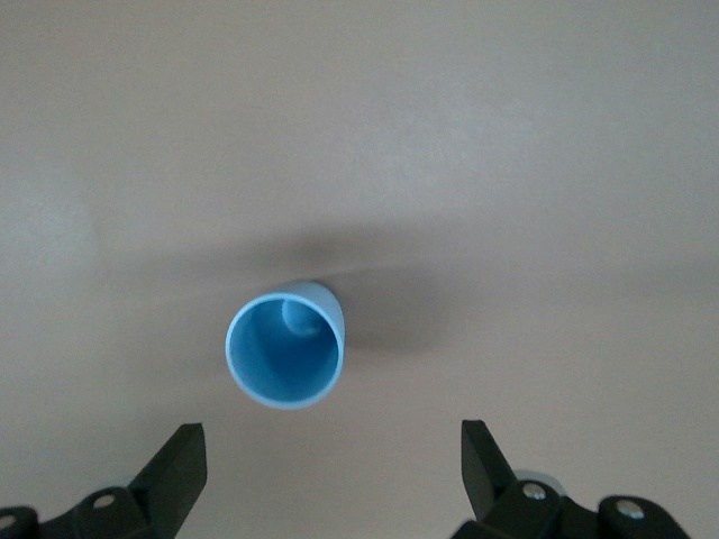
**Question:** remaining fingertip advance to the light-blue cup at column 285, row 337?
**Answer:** 8.7 inches

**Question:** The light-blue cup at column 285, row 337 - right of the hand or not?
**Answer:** No

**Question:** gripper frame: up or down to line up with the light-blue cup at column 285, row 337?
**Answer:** Down

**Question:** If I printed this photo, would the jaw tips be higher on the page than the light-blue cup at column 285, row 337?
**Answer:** No

